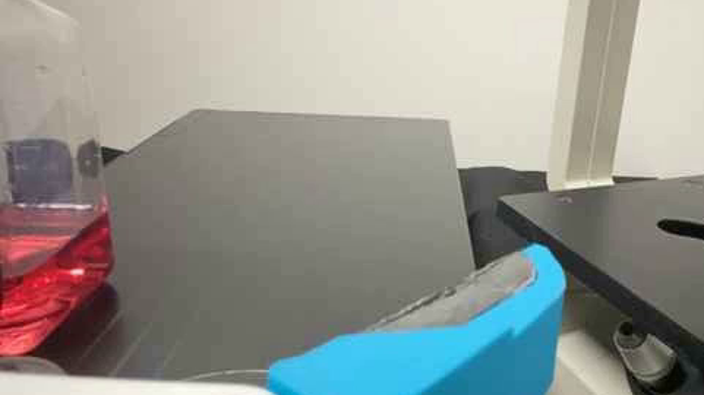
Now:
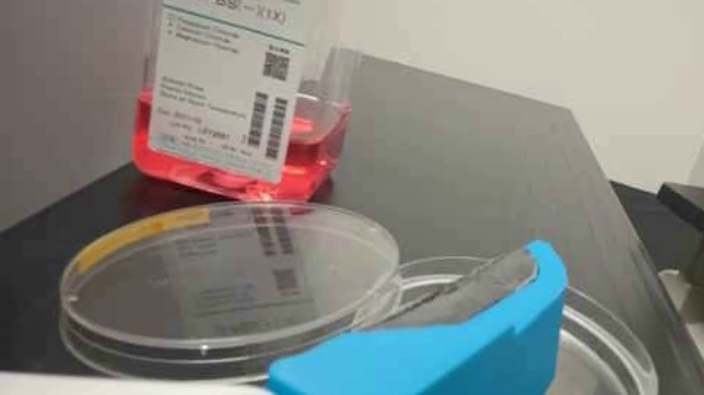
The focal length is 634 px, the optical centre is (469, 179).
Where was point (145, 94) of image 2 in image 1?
out of view
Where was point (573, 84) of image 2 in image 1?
[471, 84]
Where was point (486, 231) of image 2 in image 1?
[281, 310]
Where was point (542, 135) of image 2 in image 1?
[400, 161]
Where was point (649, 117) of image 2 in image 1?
[554, 101]
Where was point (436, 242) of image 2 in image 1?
[209, 342]
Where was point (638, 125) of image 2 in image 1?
[545, 110]
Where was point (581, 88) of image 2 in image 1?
[481, 86]
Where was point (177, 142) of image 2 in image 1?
out of view
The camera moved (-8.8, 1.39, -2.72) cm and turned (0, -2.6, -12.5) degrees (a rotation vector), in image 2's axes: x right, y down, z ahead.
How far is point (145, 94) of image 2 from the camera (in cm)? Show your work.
In image 1: out of view, so can't triangulate
Estimated depth ≈ 25.7 cm
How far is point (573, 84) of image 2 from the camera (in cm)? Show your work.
In image 1: (471, 84)
Lens distortion: small
Corrected for the turn = (471, 84) rotated by (0, 2.6, 12.5) degrees = (520, 90)
Parallax in x = 520 − 573 = -53 px
Pixels from centre = 520 − 469 = 51 px
Depth = (focal length × move right − pixels from centre × move ahead) / parallax = (634 × (-8.8) − 51 × (-2.72)) / (-53) = (-5579.2 − (-138.72)) / (-53) = -5440.48 / (-53) = 102.7 cm
